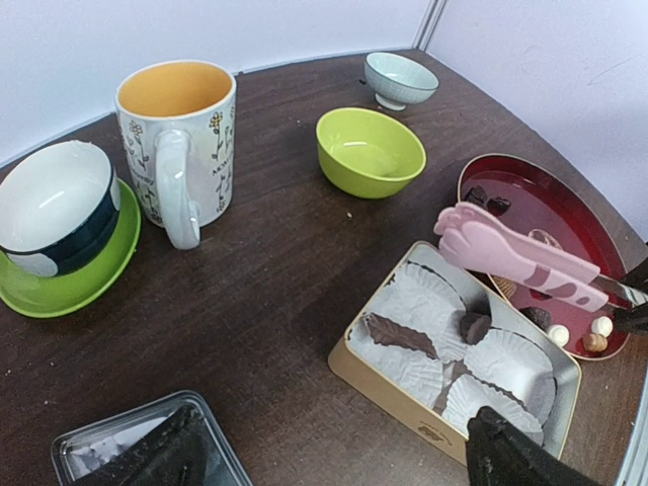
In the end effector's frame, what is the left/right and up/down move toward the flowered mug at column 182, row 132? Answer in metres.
The sideways and vertical offset from the gripper's axis to the flowered mug at column 182, row 132 is 0.10 metres left and 0.08 metres up.
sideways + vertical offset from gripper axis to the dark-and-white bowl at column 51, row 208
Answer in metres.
The gripper should go 0.24 metres left and 0.03 metres up.
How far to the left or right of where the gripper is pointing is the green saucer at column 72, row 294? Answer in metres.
Just about 0.21 metres left.
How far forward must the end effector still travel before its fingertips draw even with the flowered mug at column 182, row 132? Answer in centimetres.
I'd say 14 centimetres.
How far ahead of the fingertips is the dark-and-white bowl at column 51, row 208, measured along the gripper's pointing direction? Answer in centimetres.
Estimated 15 centimetres.
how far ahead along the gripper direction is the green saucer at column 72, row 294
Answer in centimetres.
Roughly 12 centimetres ahead of the tips.
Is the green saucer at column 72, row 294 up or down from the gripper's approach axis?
In the tool frame, pointing straight at the green saucer at column 72, row 294 requires the gripper to move down.
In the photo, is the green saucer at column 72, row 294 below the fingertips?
No.
